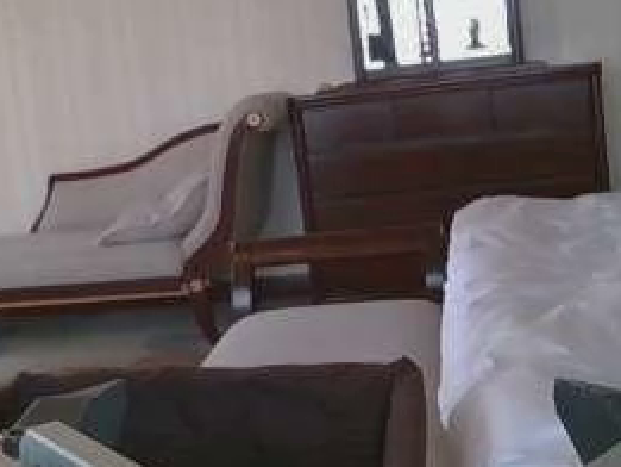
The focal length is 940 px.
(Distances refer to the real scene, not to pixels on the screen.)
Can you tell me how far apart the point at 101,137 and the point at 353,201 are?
49.65 inches

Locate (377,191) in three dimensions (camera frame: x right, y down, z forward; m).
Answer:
(0.248, -0.158, 3.523)

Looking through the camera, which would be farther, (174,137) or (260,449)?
(174,137)

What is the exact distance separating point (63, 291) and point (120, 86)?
1.045 meters

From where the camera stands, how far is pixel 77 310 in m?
3.597

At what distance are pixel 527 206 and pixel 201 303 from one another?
1.756m

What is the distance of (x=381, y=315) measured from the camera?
1.881 m

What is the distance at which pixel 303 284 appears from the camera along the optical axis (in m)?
3.777

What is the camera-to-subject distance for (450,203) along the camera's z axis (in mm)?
3490

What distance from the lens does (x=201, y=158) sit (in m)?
3.875

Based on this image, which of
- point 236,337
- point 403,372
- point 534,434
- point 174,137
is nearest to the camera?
point 534,434

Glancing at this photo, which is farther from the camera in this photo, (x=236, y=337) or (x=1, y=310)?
(x=1, y=310)

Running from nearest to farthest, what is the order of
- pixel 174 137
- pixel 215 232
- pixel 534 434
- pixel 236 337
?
1. pixel 534 434
2. pixel 236 337
3. pixel 215 232
4. pixel 174 137

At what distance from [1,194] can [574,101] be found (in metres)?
2.511

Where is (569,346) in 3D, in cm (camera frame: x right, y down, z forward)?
(26.0, 11.3, 95.2)

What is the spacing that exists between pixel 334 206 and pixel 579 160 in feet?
2.986

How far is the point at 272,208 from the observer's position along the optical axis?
3884 millimetres

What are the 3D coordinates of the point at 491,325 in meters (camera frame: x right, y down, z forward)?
(0.198, 0.100, 1.039)

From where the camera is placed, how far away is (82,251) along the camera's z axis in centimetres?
347.4

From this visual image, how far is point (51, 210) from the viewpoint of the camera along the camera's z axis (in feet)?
13.392

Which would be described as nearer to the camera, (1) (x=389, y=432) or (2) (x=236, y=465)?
(1) (x=389, y=432)

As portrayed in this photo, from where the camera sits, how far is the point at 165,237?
3.438 m

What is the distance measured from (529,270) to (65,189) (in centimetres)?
306.7
